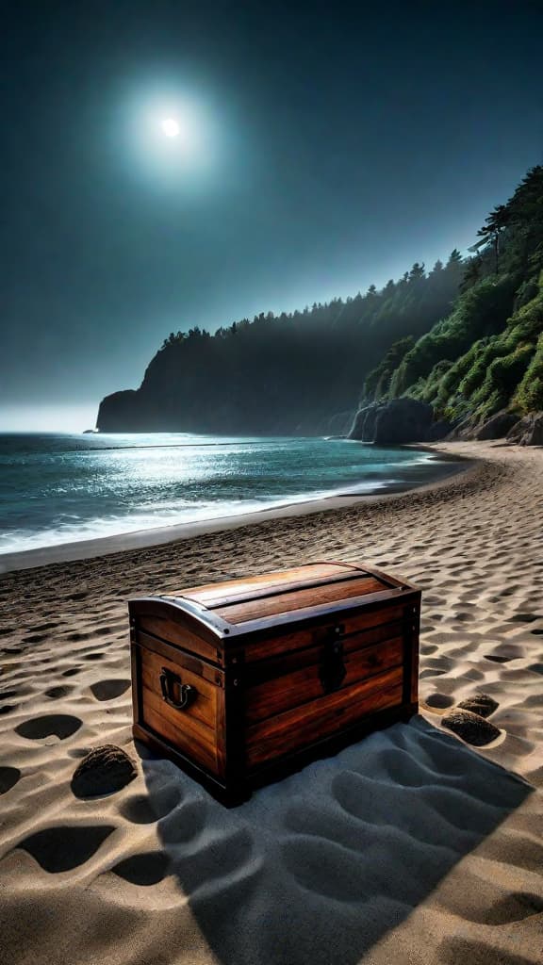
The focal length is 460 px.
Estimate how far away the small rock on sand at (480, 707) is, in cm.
287.7
